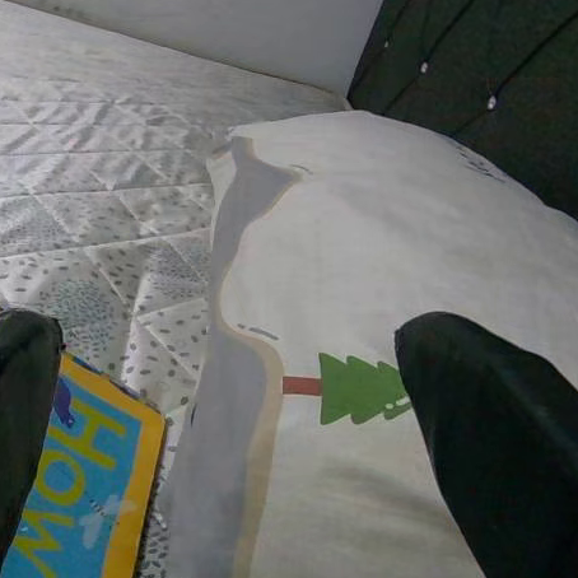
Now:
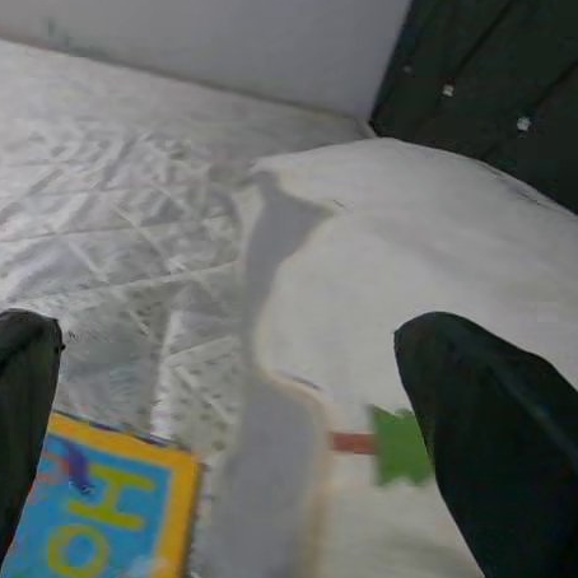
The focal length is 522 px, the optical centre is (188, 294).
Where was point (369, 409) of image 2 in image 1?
[321, 356]
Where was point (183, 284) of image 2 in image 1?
[155, 247]
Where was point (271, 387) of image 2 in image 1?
[233, 339]
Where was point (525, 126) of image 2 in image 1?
[491, 105]
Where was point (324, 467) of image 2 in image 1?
[274, 407]
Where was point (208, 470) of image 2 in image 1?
[172, 424]
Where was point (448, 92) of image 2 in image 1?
[424, 69]
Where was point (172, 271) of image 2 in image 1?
[145, 235]
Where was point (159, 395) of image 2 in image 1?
[130, 351]
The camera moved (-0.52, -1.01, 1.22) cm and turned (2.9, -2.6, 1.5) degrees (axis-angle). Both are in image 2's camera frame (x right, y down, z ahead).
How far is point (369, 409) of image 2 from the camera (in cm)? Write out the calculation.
In image 1: (321, 356)
Lens distortion: small
Without the rotation = (321, 356) rotated by (-2.9, 2.6, -1.5) degrees = (350, 380)
Shift in y = 380 − 409 = -29 px
Pixels from centre = 380 − 294 = 86 px
Depth = (focal length × move down − pixels from centre × move ahead) / shift = (522 × (-1.01) − 86 × 1.22) / (-29) = (-527.22 − 104.92) / (-29) = -632.14 / (-29) = 21.8 cm
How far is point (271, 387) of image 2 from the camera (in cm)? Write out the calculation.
In image 1: (233, 339)
Lens distortion: small
Without the rotation = (233, 339) rotated by (-2.9, 2.6, -1.5) degrees = (259, 365)
Shift in y = 365 − 387 = -22 px
Pixels from centre = 365 − 294 = 71 px
Depth = (focal length × move down − pixels from centre × move ahead) / shift = (522 × (-1.01) − 71 × 1.22) / (-22) = (-527.22 − 86.62) / (-22) = -613.84 / (-22) = 27.9 cm
